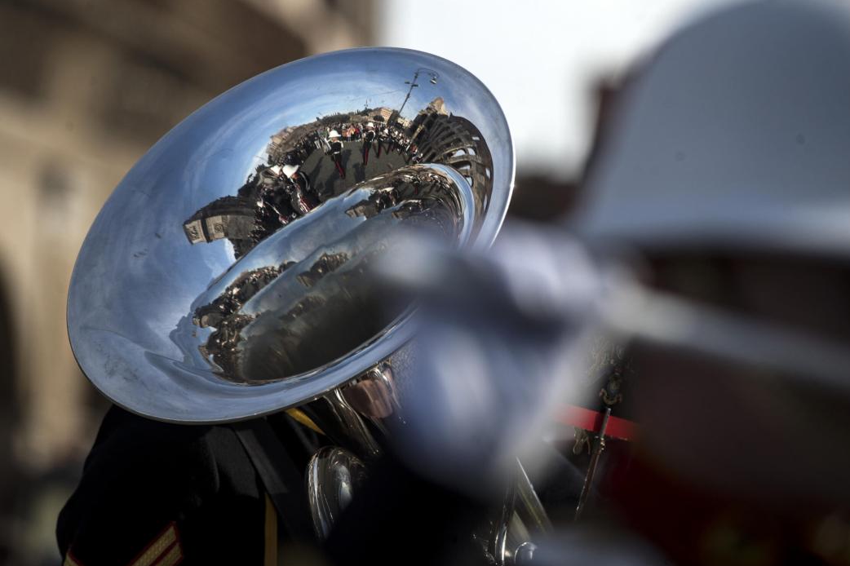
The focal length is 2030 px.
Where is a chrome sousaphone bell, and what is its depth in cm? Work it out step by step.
Pixel: (283, 233)
Opposite edges: (91, 378), (479, 85)
Apparent size = √((479 − 91)² + (378 − 85)²) = 486 px
Physical size ≈ 64.0 cm
Depth = focal length × physical size ÷ apparent size = 2030 × 64.0 ÷ 486 = 267.3 cm
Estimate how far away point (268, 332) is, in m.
2.637
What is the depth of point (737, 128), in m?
1.989
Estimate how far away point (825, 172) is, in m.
1.960
